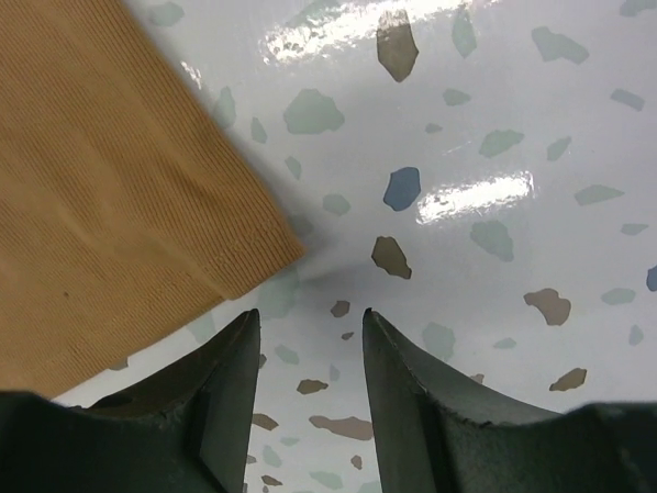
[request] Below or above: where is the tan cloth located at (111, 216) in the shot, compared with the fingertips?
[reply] Above
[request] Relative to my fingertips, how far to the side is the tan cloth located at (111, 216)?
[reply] Left 7.5 cm
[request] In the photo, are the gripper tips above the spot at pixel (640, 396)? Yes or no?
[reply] Yes
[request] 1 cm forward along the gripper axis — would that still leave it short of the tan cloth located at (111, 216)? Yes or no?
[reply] Yes
